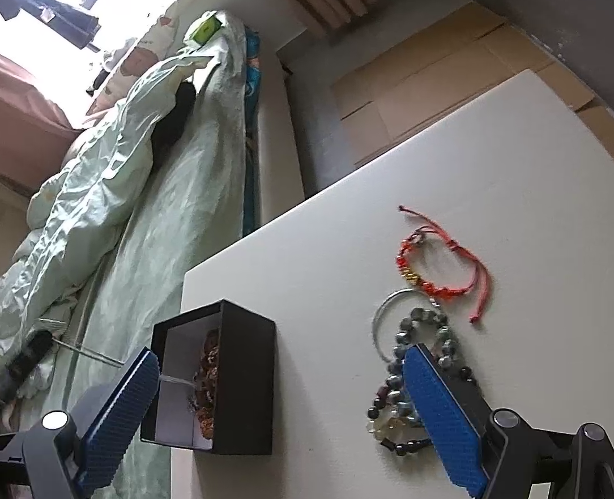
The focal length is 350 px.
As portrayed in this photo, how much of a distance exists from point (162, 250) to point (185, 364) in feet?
0.865

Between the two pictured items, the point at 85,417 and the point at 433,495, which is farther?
the point at 433,495

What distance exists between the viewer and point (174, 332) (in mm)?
307

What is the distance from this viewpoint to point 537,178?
0.644 ft

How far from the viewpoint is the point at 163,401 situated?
11.08 inches

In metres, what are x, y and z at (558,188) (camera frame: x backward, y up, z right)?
(-0.183, 0.040, 0.166)

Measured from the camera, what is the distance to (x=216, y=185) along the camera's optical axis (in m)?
0.605

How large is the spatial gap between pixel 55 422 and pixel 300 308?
23.5 cm

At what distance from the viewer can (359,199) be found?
0.973ft

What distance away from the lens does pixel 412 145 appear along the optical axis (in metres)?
0.282

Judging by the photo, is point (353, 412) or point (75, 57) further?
point (75, 57)

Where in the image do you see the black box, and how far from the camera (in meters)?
[217,380], 0.226 meters

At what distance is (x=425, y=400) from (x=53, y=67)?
2616mm

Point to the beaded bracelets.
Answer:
(426, 346)

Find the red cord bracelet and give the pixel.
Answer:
(443, 261)

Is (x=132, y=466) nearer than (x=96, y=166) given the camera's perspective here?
Yes

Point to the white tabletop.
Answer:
[562,176]

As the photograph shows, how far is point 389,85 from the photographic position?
1052mm

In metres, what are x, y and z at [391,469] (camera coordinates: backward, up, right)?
(-0.180, -0.135, 0.055)

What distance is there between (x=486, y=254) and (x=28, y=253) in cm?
162.2

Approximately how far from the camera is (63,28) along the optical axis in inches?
55.59
